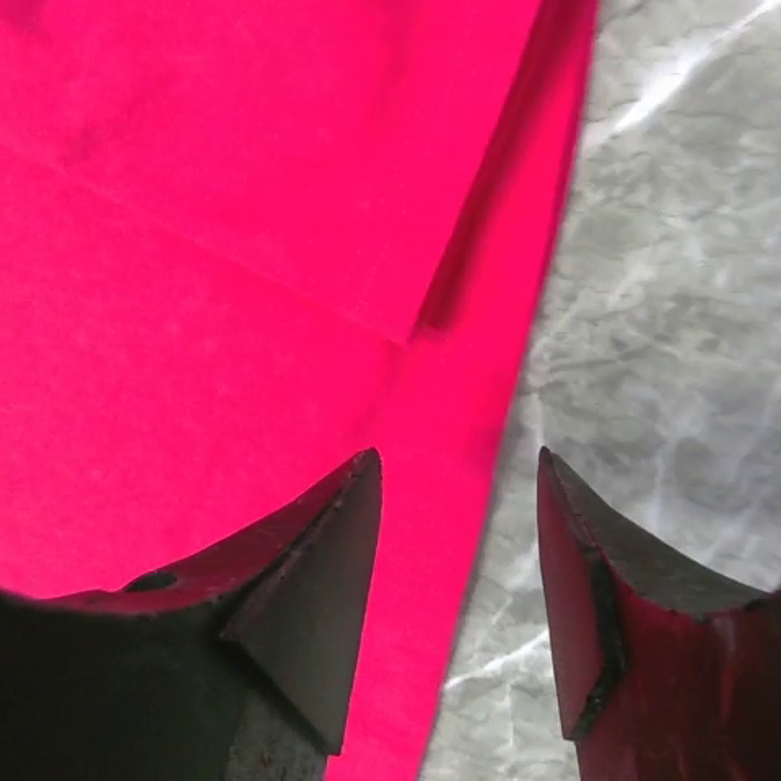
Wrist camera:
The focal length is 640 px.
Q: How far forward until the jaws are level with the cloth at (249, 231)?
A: Roughly 0.062 meters ahead of the tips.
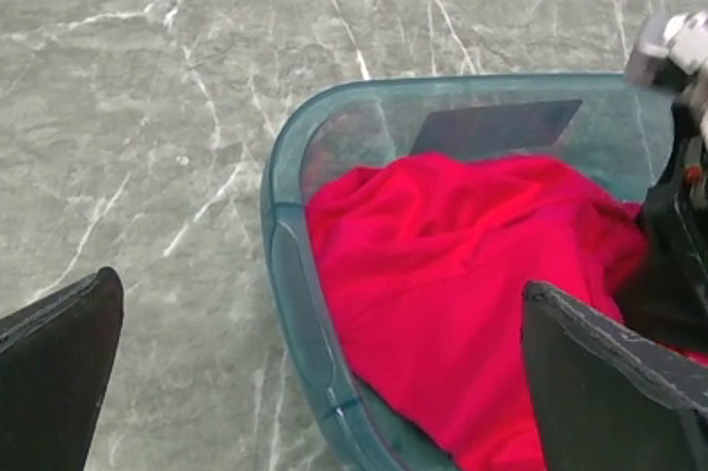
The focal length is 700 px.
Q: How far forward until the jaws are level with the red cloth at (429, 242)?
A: Roughly 0.172 meters ahead of the tips.
